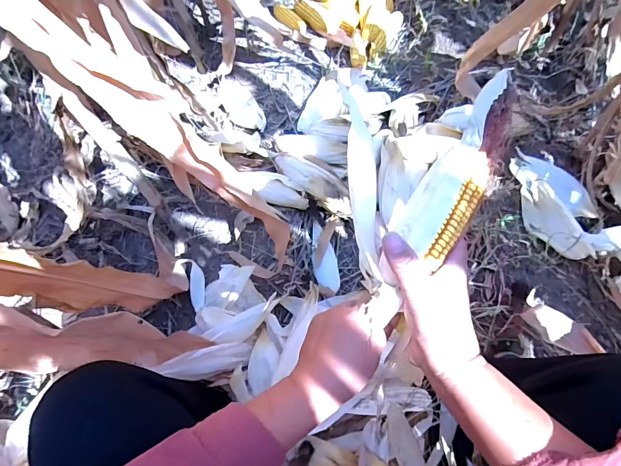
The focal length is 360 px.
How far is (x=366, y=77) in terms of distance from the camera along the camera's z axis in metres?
1.140

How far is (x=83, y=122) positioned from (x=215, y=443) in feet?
1.726

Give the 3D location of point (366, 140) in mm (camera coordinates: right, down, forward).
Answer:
(55, -90, 360)

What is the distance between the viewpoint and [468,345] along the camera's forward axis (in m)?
0.288

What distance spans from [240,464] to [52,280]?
0.409 m

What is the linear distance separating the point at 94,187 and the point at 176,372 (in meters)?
0.594

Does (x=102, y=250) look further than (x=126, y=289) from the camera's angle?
Yes

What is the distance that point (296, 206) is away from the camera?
0.871 meters

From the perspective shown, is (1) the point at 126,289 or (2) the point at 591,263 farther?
(2) the point at 591,263

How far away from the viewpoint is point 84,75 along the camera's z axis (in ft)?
1.457

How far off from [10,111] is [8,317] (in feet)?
3.725

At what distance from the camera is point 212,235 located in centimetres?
91.0

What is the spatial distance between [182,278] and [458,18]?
3.617 feet

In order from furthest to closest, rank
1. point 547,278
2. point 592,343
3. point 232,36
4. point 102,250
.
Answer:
point 232,36 → point 102,250 → point 547,278 → point 592,343

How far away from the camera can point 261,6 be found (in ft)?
3.869

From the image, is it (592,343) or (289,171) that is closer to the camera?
(592,343)

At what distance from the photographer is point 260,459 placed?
0.932 ft

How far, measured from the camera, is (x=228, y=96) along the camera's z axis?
1054 mm

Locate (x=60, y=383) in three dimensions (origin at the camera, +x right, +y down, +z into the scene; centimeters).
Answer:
(-24.0, 14.5, 34.5)

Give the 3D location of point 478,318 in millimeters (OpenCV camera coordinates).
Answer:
(331, 169, 700)

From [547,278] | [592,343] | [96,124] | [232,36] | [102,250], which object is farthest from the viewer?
[232,36]

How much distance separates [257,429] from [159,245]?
61.7cm

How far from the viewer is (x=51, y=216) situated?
910 mm
